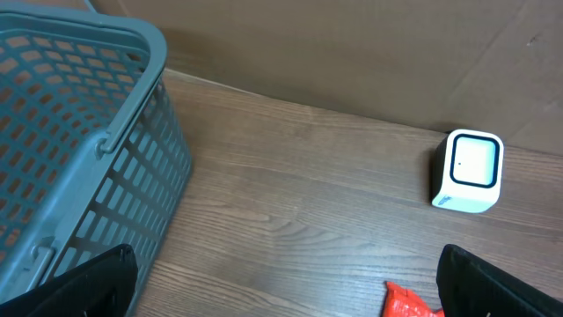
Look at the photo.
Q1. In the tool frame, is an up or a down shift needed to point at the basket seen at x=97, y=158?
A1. Down.

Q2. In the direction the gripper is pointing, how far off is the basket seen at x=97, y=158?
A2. Around 17.1 centimetres.

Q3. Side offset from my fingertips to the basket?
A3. 17.6 centimetres left.

